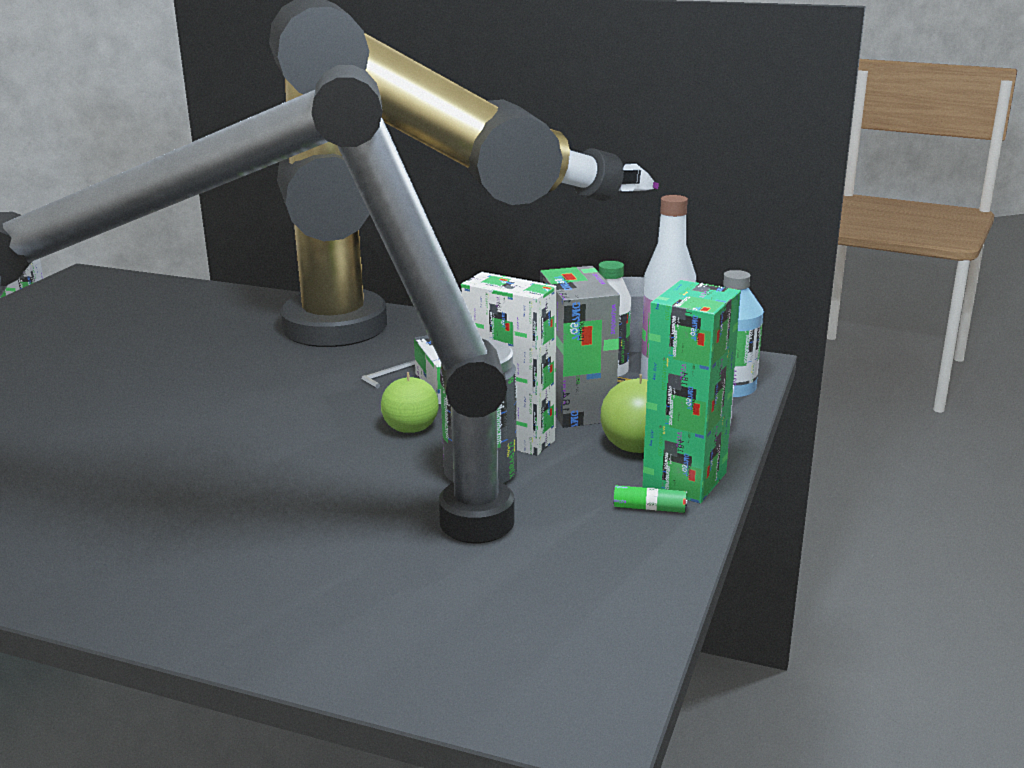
The depth of the surface at (785, 110) is 168 cm.
The depth of the surface at (592, 170) is 150 cm.
The depth of the hex key @ (385, 372) is 140 cm.
The depth of the surface at (680, 365) is 107 cm.
The depth of the box @ (690, 387) is 107 cm.
The depth of the battery @ (650, 499) is 110 cm.
In terms of distance to the camera, between the surface at (317, 303) and the surface at (497, 369) the larger belongs to the surface at (317, 303).
Of the surface at (737, 436) and the surface at (452, 382), the one farther from the camera is the surface at (737, 436).
